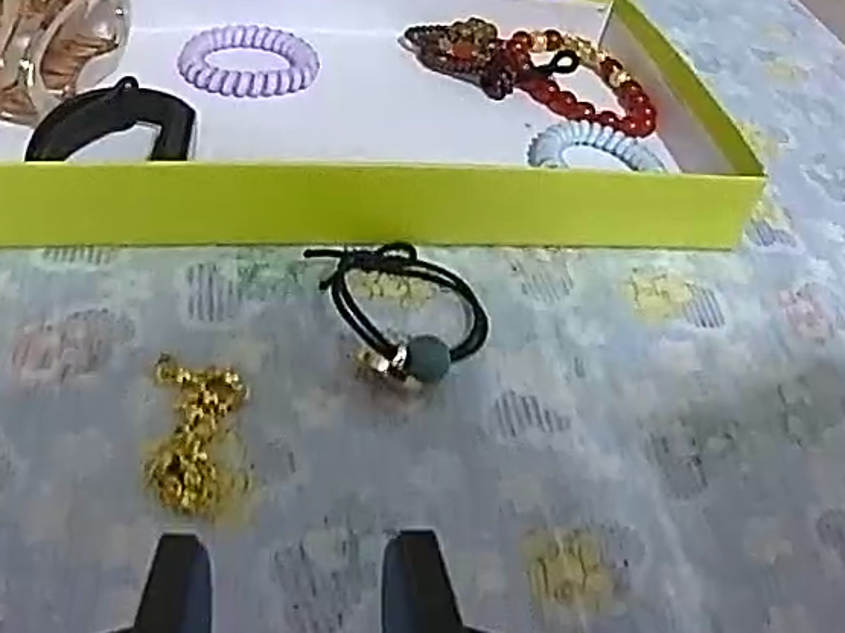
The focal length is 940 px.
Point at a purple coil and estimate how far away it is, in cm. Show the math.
Position in the image: (300, 66)
Opposite edges: (178, 61), (318, 61)
Size in the image = 318 - 178 = 140 px
Actual size ≈ 5.6 cm
Distance from the camera = focal length * actual size / size in the image = 940 * 5.6 / 140 = 37.6 cm
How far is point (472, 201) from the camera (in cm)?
28.7
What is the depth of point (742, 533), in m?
0.226
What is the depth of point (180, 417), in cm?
24.1
